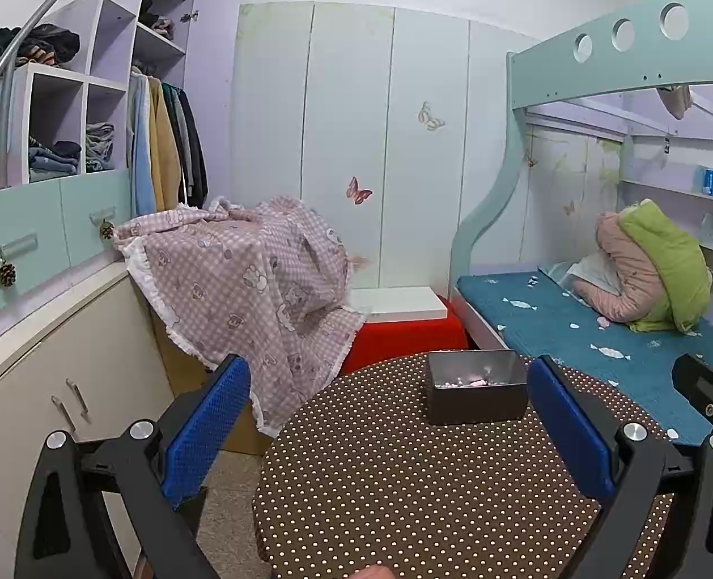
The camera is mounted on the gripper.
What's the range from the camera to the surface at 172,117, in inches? About 43.3in.
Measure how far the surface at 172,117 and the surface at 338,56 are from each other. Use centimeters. That's roughly 81.2cm.
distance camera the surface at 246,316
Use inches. Looks like 38.2in.
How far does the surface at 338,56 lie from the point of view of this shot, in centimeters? Approximately 136.6cm.
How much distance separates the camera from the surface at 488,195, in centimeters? 164.8cm from the camera.
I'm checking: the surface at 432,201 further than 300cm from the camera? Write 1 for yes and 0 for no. 0
